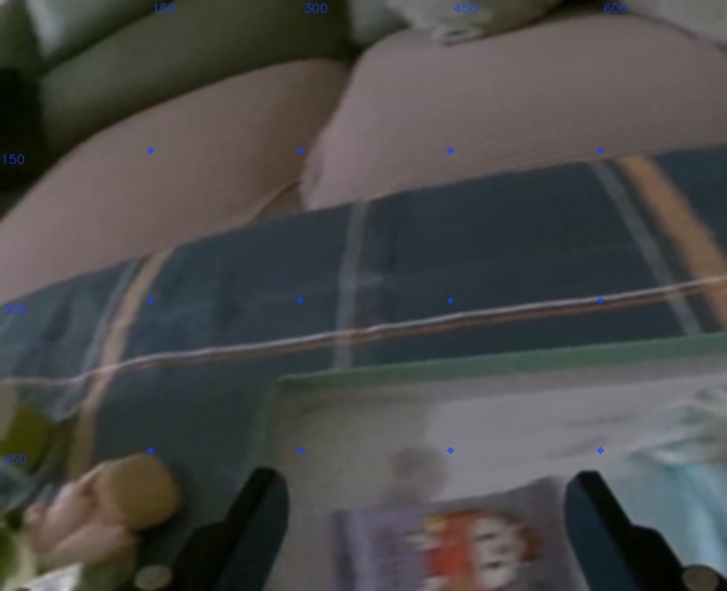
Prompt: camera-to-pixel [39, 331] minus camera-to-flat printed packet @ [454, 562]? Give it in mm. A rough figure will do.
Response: Approx. 269 millimeters

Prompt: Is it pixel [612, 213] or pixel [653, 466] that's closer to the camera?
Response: Pixel [653, 466]

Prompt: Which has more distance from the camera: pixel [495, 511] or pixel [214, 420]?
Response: Pixel [214, 420]

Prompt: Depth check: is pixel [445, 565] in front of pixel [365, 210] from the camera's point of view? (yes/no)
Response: Yes

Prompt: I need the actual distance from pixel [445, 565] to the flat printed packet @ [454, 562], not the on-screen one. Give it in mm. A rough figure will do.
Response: Approx. 4 millimeters

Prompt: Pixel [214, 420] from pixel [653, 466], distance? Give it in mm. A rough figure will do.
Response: Approx. 243 millimeters

